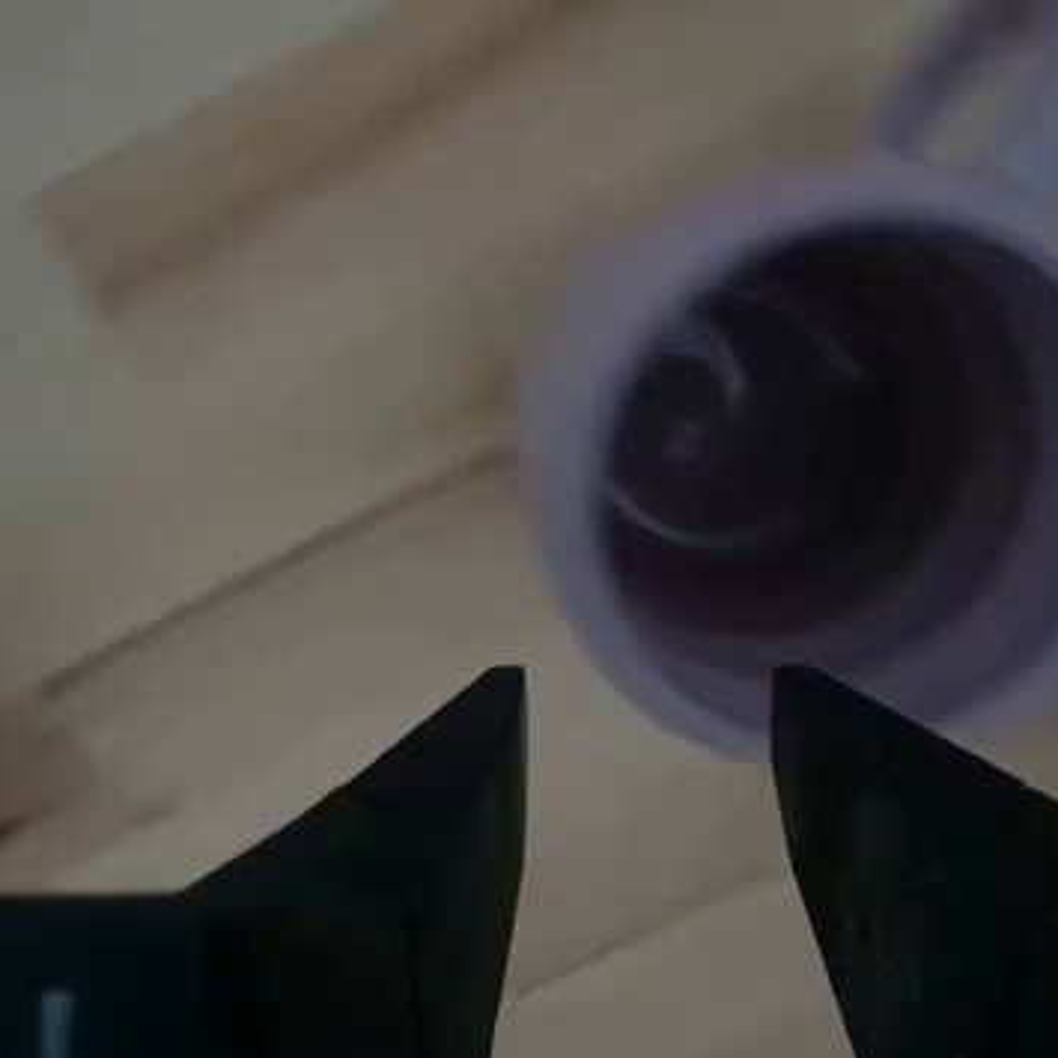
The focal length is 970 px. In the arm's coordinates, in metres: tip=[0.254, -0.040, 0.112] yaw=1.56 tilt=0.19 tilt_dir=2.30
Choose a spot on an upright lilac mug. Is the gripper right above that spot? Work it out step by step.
Upright lilac mug: pixel (850, 448)
Spot straight below the gripper: (541, 510)
Gap right in the picture ≈ 0.059 m
Gap up in the picture ≈ 0.019 m
Picture right, in the arm's axes = (cos(yaw), sin(yaw)) = (cos(1.56), sin(1.56)) = (0.011, 1.000)
Picture up, in the arm's axes = (-sin(yaw), cos(yaw)) = (-1.000, 0.011)
Move = gap right * picture right + gap up * picture up = 0.059 * (0.011, 1.000) + 0.019 * (-1.000, 0.011) = (-0.018, 0.059) m
Goal = tip + move = (0.254, -0.040) + (-0.018, 0.059) = (0.236, 0.019) m
Distance to move = sqrt((-0.018)^2 + 0.059^2) = 0.062 m
Lined up (within 0.02 m)? 0.062 >= 0.02, so no
